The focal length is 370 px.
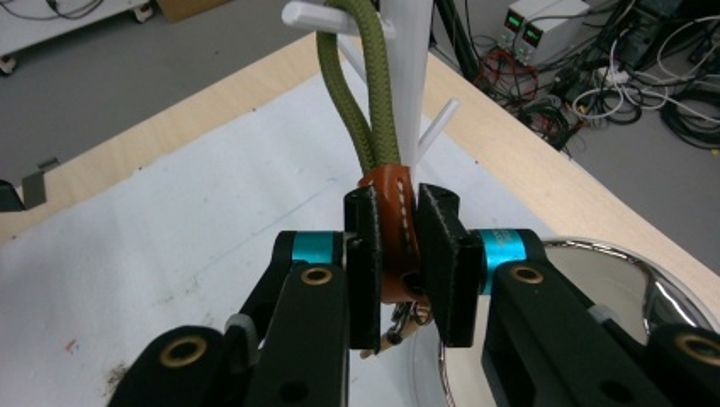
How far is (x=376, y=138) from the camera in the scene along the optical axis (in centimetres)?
12.0

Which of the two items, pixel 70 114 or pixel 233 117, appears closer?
pixel 233 117

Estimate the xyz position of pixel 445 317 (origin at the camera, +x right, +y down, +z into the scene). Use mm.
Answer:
(19, 26, 82)

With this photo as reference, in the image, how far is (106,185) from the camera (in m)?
0.380

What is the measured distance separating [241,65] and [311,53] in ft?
3.467

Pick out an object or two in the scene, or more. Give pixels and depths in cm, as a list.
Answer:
- white stand (413,68): 15.4 cm

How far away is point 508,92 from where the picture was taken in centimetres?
123.9

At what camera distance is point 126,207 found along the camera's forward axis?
0.345 m

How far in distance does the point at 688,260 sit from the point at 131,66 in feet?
5.650

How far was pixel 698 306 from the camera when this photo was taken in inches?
6.16

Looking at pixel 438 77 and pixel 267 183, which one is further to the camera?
pixel 438 77

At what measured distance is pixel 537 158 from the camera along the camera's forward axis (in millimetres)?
355

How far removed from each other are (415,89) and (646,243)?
27.0 cm

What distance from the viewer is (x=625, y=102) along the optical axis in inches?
45.53

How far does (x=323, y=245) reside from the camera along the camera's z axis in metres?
0.084

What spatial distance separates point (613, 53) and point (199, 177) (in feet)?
4.599

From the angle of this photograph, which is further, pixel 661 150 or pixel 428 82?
pixel 661 150

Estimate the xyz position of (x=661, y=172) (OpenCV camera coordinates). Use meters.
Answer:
(0.861, -0.087, 1.046)
